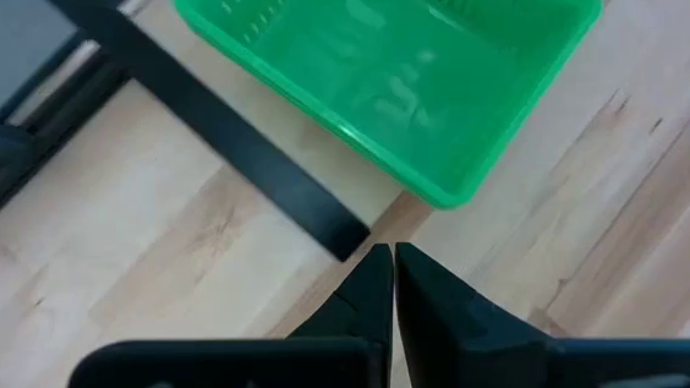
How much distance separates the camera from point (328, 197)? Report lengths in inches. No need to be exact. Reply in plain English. Depth: 11 inches.
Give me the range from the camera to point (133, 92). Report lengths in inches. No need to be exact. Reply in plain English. The depth is 11 inches.
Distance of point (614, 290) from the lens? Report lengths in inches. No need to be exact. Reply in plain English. The camera is 10 inches from point (614, 290).
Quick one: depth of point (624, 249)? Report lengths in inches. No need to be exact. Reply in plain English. Point (624, 249) sits about 10 inches away.
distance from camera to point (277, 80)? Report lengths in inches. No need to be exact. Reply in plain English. Looks like 6 inches.
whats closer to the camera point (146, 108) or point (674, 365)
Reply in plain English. Point (674, 365) sits closer.
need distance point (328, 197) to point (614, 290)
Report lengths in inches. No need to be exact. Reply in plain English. Estimated: 8 inches.
